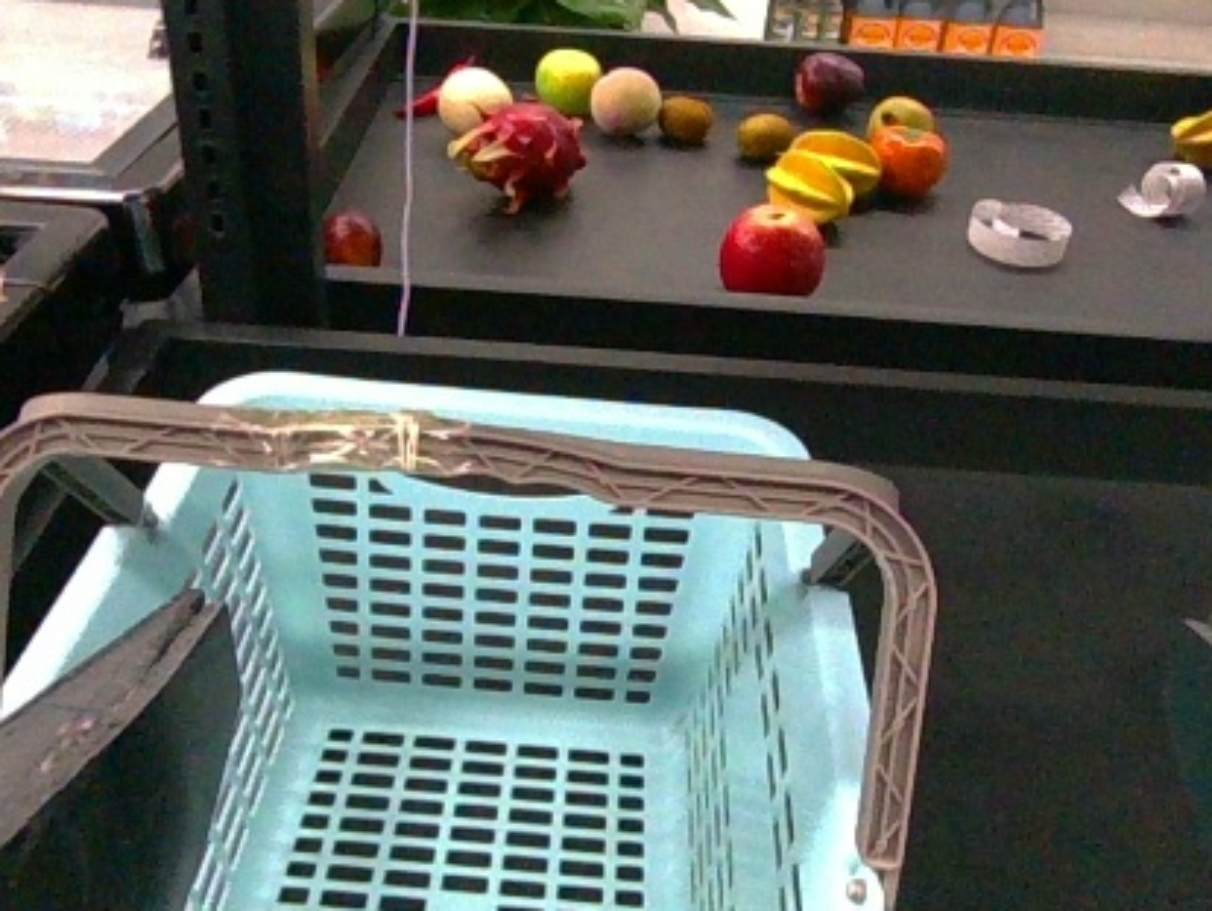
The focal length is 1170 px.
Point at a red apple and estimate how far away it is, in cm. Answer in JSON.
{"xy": [771, 247], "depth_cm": 105.3}
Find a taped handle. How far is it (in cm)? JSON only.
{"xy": [68, 434], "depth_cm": 33.3}
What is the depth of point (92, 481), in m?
0.411
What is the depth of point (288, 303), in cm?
88.0
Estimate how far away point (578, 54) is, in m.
1.439
